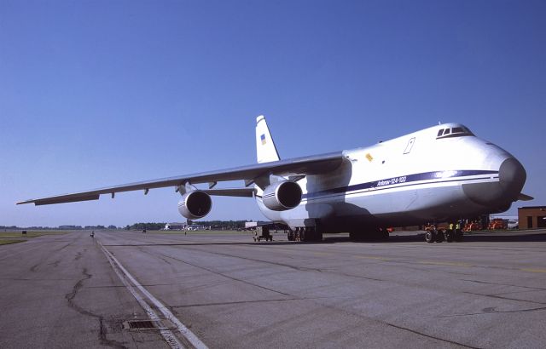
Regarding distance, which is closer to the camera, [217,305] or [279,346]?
[279,346]

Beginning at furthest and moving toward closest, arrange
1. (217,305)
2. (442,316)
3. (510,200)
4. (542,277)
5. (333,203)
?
1. (333,203)
2. (510,200)
3. (542,277)
4. (217,305)
5. (442,316)

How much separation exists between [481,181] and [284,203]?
932 cm

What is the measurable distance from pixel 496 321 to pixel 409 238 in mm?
22297

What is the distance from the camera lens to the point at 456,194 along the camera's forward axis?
18.1 m

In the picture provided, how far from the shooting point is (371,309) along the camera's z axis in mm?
6105

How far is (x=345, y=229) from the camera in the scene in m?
26.1

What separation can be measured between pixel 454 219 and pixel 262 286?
45.7 ft

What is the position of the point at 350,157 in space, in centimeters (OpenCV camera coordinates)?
(396, -85, 2461)

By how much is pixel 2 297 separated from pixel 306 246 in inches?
585

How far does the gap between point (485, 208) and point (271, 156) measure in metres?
18.4

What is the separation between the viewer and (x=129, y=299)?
7633mm

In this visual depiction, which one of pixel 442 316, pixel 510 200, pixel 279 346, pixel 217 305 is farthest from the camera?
pixel 510 200

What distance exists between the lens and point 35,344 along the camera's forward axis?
16.0ft

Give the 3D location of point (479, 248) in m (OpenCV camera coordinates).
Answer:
(6.68, 2.42, 15.55)

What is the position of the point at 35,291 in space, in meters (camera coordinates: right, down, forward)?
(-4.32, 2.13, 8.73)

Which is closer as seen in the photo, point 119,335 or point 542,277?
point 119,335

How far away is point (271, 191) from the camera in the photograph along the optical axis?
77.6 feet

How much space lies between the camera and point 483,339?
14.9ft

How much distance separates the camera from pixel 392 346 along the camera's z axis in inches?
175

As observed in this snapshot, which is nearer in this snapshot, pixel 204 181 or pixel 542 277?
pixel 542 277

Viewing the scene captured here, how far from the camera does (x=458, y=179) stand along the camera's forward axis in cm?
1802

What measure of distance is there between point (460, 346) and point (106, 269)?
10575 millimetres
